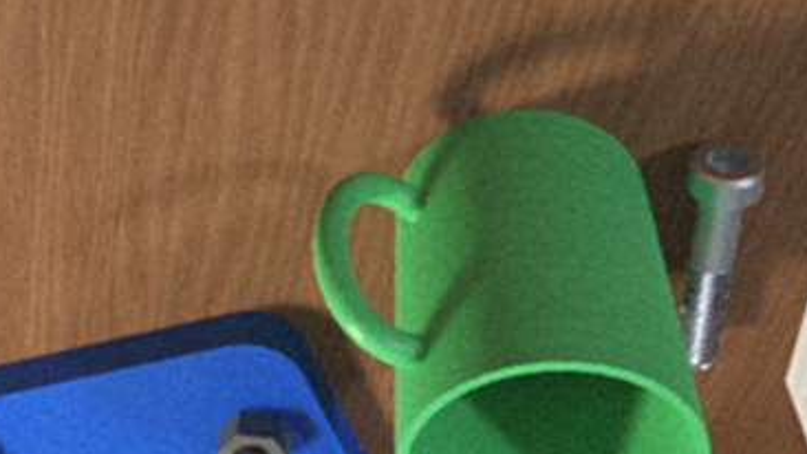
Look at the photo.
Operator: lateral offset of the bolt from the end effector's fingertips. Answer in mm.
Robot: 124 to the right
Operator: Give the straight-line distance between the nut seen at column 254, row 444 and the tool tip. Answer in mm.
Robot: 415
Operator: The gripper needs to line up with the tray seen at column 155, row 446; what side-to-side move does that take? Answer in mm.
Robot: 82 to the left
Operator: What is the depth gap between the gripper fingertips and the bolt, along the approach direction only? Answer in mm.
Robot: 260
Operator: Should the jaws be shifted right to match up with the mug? Reply YES or NO.
Robot: YES
Operator: How far do I shift left or right to line up with the point at column 232, row 289? Answer in mm.
Robot: 45 to the left
Operator: How far past the fingertips, in the pointing direction, is the mug? Answer in mm.
Robot: 191
